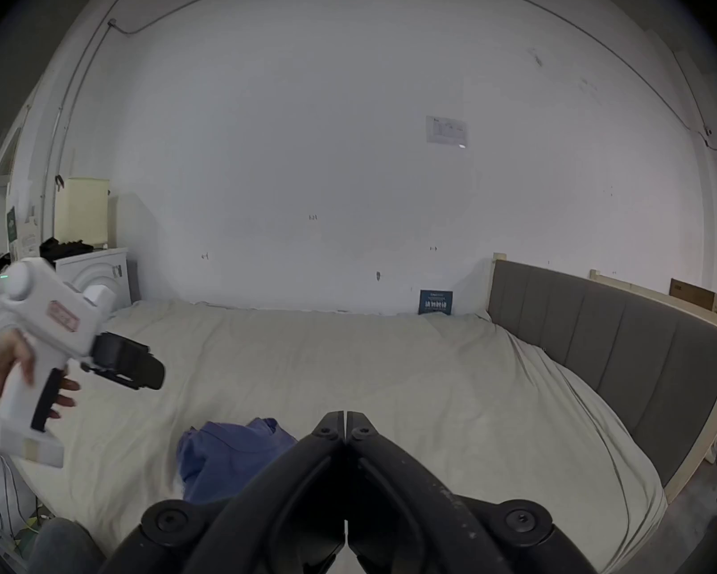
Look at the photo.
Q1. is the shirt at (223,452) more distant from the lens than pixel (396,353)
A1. nope

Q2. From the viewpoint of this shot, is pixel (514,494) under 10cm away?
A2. nope

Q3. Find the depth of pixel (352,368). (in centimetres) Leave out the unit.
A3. 66.6

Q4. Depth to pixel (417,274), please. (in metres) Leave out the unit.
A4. 1.265

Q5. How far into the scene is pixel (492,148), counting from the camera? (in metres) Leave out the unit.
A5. 1.125

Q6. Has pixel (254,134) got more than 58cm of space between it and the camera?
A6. yep

